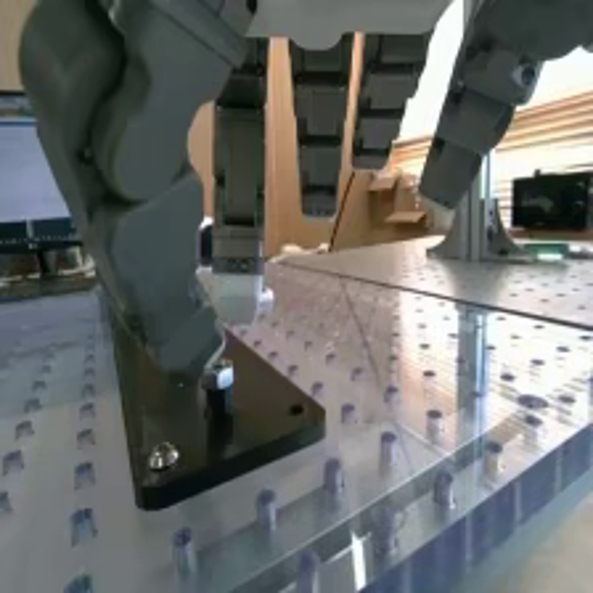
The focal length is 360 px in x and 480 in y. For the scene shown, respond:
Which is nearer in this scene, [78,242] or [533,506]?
[533,506]

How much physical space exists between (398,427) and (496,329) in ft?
0.407

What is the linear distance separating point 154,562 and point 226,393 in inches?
2.16

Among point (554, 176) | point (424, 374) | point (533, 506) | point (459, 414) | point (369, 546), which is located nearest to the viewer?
point (369, 546)

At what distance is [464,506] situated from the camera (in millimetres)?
103

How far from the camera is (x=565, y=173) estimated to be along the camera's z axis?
2.300m

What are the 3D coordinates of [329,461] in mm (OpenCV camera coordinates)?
(10, 42, 122)

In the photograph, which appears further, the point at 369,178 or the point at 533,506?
the point at 369,178

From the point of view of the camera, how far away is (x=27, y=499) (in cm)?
11.8

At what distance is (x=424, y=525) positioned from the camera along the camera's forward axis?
9.9 centimetres

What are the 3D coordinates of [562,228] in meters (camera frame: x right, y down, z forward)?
(1.686, -0.322, 2.310)

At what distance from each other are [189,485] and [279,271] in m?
0.394

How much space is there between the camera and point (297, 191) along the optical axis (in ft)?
9.842

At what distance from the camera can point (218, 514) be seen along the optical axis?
0.346ft

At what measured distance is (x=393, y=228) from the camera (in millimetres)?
3256

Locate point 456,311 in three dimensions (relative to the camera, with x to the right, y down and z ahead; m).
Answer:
(0.116, 0.009, 0.268)

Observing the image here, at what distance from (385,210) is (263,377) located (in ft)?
10.910

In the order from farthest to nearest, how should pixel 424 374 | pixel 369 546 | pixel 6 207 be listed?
pixel 6 207, pixel 424 374, pixel 369 546

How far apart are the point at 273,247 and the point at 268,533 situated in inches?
111.11

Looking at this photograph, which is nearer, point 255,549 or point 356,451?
point 255,549

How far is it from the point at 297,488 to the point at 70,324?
0.974 ft

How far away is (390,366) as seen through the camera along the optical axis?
0.190m

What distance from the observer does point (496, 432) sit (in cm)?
13.2
